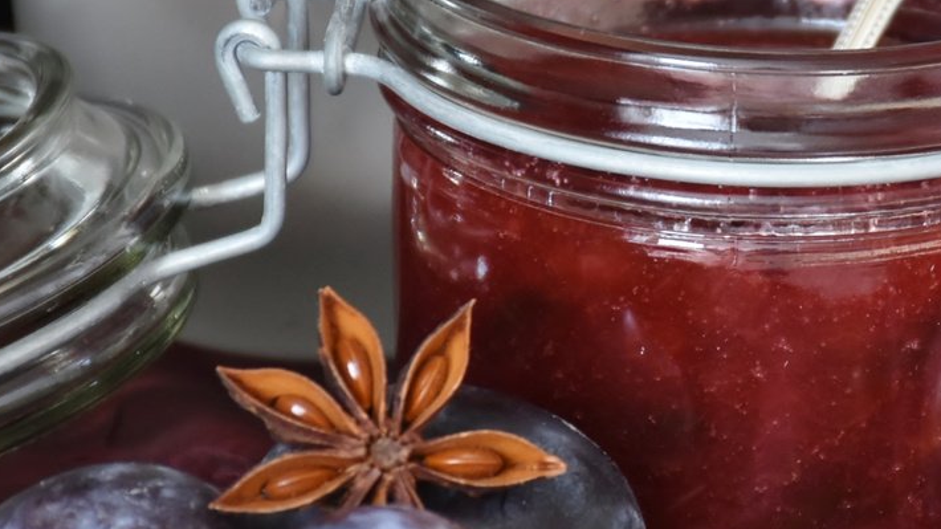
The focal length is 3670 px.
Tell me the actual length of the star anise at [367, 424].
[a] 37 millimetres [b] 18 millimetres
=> [a]
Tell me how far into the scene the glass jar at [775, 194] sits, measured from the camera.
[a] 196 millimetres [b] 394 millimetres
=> [b]
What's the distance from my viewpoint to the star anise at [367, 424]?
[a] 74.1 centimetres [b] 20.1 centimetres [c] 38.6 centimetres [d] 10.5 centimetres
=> [c]
